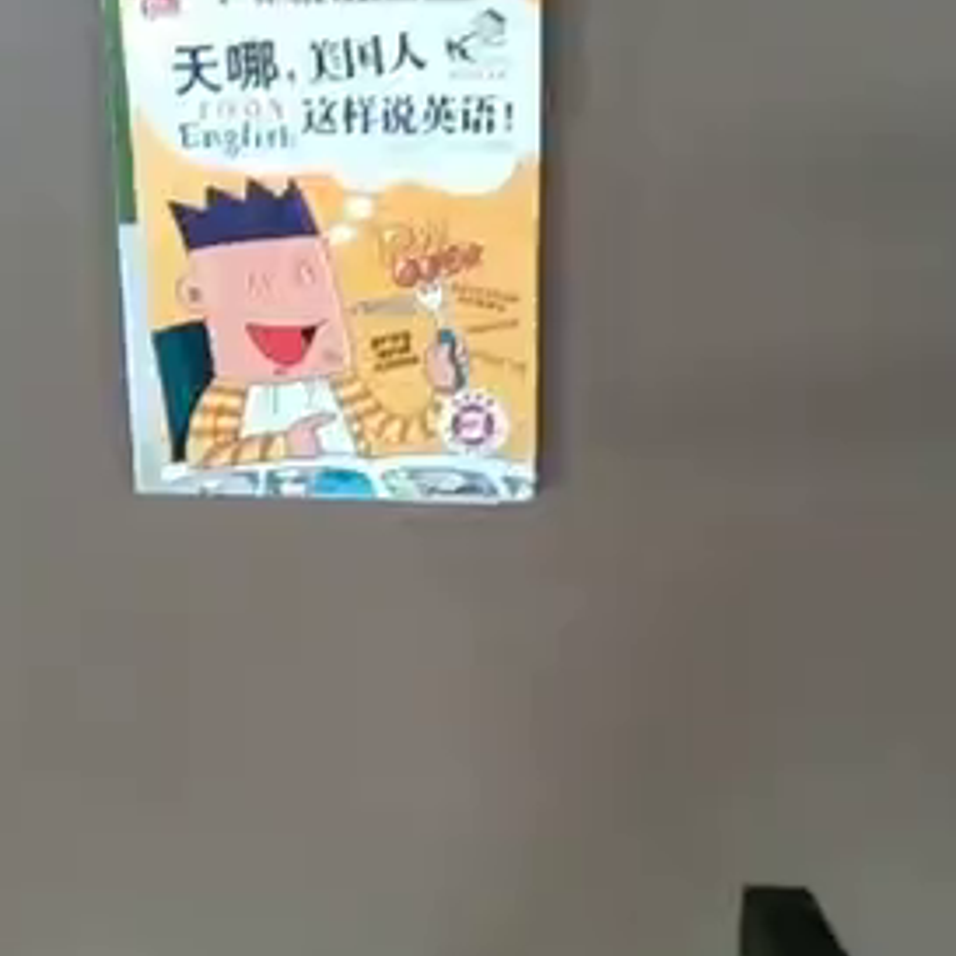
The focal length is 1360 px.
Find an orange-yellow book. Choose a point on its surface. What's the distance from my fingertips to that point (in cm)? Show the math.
Where the fingertips would meet: at (347, 905), depth ≈ 15.6 cm
Orange-yellow book: at (327, 225), depth ≈ 58.8 cm
Forward = object depth - fingertip depth = 58.8 - 15.6 = 43.2 cm
Right of the fingertips ≈ -3.1 cm
Down from the fingertips ≈ -15.4 cm
Total distance = √(forward² + right² + down²) = √(43.2² + (-3.1)² + (-15.4)²) = 46.0 cm
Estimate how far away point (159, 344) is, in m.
0.615
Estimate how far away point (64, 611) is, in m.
0.687
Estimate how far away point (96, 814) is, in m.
0.723
